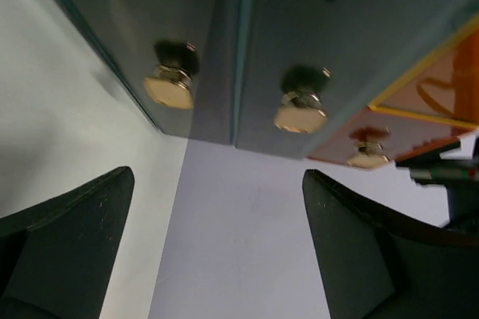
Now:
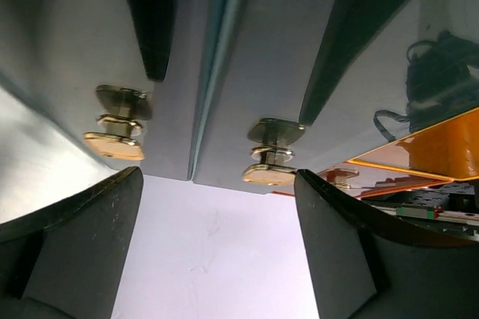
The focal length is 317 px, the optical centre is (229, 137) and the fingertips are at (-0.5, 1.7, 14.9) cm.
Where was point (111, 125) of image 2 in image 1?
[165, 73]
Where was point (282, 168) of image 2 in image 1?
[312, 107]
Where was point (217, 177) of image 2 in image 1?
[257, 140]
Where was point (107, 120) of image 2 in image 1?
[161, 68]
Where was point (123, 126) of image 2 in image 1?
[175, 73]
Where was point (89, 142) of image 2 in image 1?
[148, 86]
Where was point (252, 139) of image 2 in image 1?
[283, 89]
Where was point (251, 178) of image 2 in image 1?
[283, 124]
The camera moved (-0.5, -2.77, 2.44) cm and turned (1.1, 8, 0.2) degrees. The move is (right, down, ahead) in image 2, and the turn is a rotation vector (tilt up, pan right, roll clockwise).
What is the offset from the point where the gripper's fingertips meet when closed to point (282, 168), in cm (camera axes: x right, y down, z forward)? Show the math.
In image 1: (312, 107)
Lens distortion: small
With the camera's turn undone = (312, 107) rotated by (-1.1, -8, -0.2) degrees = (266, 114)
Parallax in y = 114 - 168 = -54 px
Pixels from centre = 114 - 137 = -23 px
Depth = (focal length * move down - pixels from centre * move ahead) / parallax = (317 * (-2.77) - (-23) * 2.44) / (-54) = (-878.09 - (-56.12)) / (-54) = -821.97 / (-54) = 15.2 cm
Right of the camera = (x - centre x) * depth / focal length = (282 - 229) * 15.2 / 317 = 2.5 cm
Down from the camera = (y - centre y) * depth / focal length = (168 - 137) * 15.2 / 317 = 1.5 cm
Offset = (right, down, depth) - fingertips = (2.5, 1.5, 15.2) - (-0.5, 1.7, 14.9) = (3.0, -0.2, 0.3) cm
Between the fingers? maybe
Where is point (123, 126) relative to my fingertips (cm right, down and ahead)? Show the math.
In image 1: (175, 73)
Lens distortion: small
With the camera's turn undone = (175, 73) rotated by (-1.1, -8, -0.2) degrees = (128, 77)
Parallax in y = 77 - 126 = -49 px
Pixels from centre = 77 - 137 = -60 px
Depth = (focal length * move down - pixels from centre * move ahead) / parallax = (317 * (-2.77) - (-60) * 2.44) / (-49) = (-878.09 - (-146.4)) / (-49) = -731.69 / (-49) = 14.9 cm
Right of the camera = (x - centre x) * depth / focal length = (123 - 229) * 14.9 / 317 = -5.0 cm
Down from the camera = (y - centre y) * depth / focal length = (126 - 137) * 14.9 / 317 = -0.5 cm
Offset = (right, down, depth) - fingertips = (-5.0, -0.5, 14.9) - (-0.5, 1.7, 14.9) = (-4.5, -2.2, 0.0) cm
Between the fingers? no
